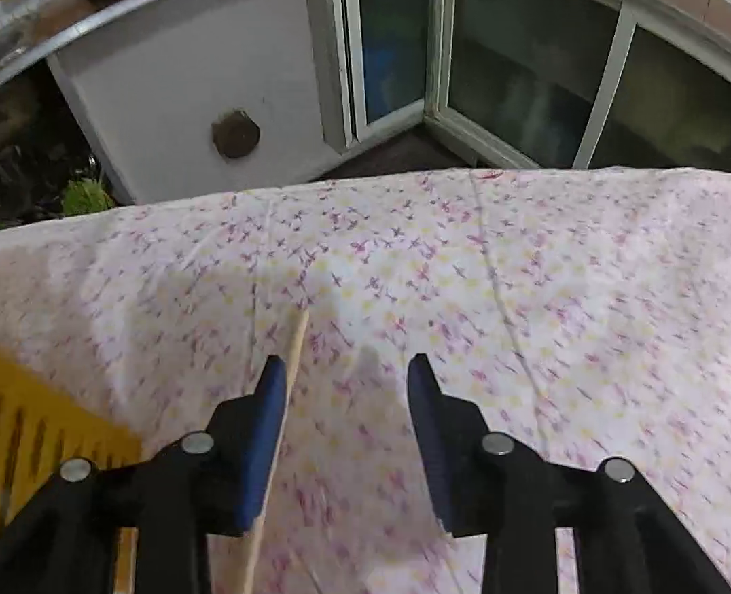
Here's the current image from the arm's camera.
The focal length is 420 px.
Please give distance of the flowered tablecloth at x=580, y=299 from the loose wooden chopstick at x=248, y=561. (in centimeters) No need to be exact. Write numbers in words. Nineteen centimetres
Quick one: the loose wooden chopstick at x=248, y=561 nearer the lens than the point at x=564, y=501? No
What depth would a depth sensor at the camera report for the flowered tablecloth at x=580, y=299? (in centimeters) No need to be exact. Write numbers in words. Nineteen centimetres
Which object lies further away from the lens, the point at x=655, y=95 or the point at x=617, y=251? The point at x=655, y=95
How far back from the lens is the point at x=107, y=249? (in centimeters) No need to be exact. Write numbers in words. Twenty-one centimetres
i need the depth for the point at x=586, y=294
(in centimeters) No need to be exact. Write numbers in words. Nineteen centimetres
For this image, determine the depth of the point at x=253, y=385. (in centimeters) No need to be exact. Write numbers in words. Seventeen centimetres
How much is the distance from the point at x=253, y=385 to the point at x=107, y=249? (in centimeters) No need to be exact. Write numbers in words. Thirteen centimetres
